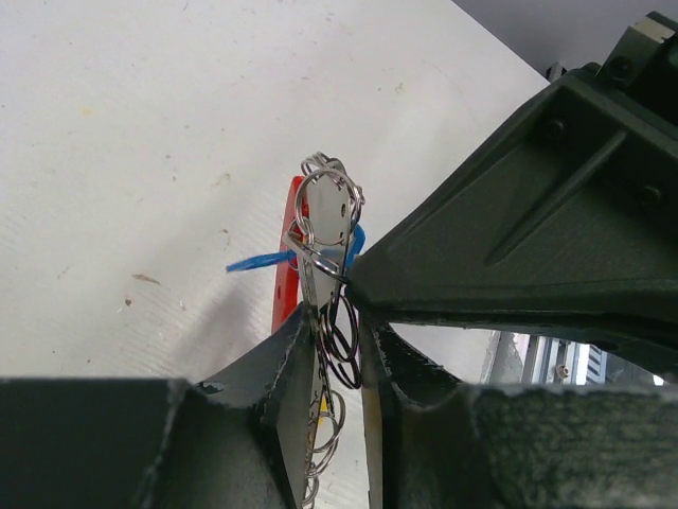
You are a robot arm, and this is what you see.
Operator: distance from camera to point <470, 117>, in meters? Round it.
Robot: 0.43
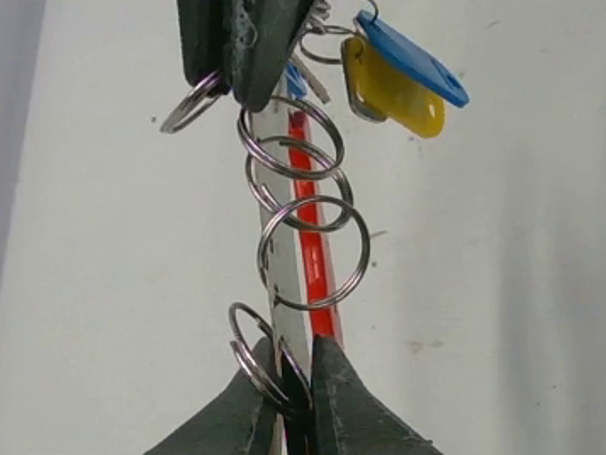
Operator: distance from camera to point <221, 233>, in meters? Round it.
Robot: 0.47
